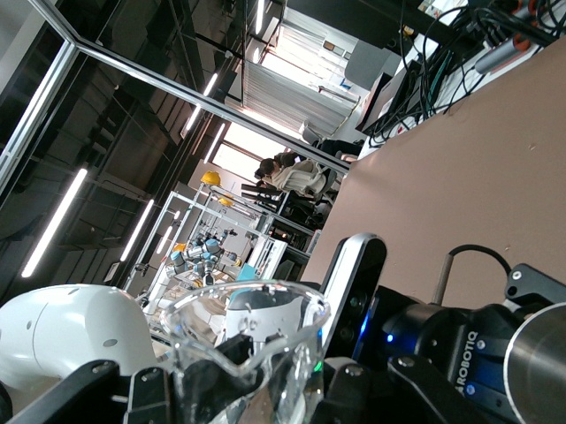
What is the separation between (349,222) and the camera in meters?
1.042

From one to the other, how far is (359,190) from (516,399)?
973mm

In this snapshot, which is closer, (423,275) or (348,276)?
(348,276)

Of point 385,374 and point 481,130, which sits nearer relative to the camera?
point 385,374

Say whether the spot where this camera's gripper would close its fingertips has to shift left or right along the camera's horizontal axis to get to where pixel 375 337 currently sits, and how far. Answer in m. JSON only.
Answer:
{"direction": "right", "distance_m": 0.061}

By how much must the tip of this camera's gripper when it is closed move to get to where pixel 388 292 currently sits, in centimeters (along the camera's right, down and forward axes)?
(7.0, -1.4, 3.2)

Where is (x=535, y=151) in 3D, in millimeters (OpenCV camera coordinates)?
(310, -77, 419)

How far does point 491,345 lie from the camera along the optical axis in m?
0.158

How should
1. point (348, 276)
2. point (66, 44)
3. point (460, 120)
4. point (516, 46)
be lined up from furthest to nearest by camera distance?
point (66, 44), point (460, 120), point (516, 46), point (348, 276)

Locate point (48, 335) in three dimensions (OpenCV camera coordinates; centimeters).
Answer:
(-23.9, 12.3, 34.2)

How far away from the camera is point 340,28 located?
999 mm

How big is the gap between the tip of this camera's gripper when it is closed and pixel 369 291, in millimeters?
65

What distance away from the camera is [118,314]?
14.39 inches

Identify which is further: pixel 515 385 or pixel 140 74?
pixel 140 74

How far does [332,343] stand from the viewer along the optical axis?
0.598ft

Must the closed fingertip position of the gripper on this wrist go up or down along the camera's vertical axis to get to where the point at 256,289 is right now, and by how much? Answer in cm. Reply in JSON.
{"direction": "up", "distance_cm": 3.0}

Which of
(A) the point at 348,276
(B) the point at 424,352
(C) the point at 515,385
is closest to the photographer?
(C) the point at 515,385

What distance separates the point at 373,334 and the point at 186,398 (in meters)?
0.126

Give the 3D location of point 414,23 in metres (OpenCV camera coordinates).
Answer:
(0.286, -0.421, 0.750)

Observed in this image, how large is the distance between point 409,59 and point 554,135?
81.1cm

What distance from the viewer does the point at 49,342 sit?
1.116 ft

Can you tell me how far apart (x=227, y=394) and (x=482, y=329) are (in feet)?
0.438

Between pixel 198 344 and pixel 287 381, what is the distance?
2.9cm

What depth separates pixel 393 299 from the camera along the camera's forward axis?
0.645ft

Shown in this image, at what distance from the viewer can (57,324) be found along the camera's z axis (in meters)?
0.341

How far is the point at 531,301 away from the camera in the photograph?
0.588 feet

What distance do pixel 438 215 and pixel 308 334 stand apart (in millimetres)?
524
